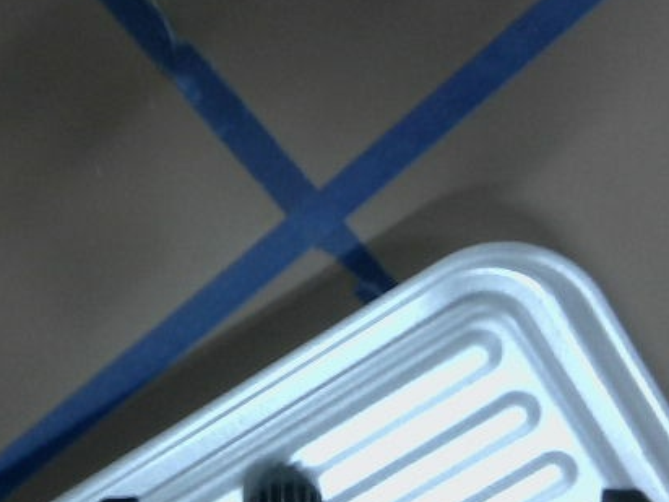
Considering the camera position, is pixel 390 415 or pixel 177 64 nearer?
pixel 177 64

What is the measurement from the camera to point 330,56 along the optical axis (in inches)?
6.98

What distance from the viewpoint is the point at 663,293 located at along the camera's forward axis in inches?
7.69

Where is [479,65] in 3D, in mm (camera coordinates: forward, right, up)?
(180, 35, 44)

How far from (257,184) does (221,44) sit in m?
0.034

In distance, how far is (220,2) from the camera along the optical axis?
173mm

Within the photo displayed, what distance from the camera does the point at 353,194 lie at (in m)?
0.184

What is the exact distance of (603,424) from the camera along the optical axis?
0.200m

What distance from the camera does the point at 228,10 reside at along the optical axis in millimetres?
174

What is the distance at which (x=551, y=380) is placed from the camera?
0.645 feet

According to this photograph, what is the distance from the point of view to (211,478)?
0.196 m

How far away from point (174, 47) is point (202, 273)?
54 millimetres

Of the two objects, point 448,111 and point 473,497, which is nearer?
point 448,111

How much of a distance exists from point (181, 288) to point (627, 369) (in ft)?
0.368

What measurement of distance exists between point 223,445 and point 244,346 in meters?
0.027

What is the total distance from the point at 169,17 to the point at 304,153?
0.146 ft

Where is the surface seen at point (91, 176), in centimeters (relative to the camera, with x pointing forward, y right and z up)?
(17.9, -5.8, 1.8)

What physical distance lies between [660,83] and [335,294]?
9.4 cm

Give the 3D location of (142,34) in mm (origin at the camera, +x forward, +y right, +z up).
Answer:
(173, -45, 50)

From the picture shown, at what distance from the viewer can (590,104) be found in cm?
18.4

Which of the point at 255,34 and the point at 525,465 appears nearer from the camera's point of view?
the point at 255,34
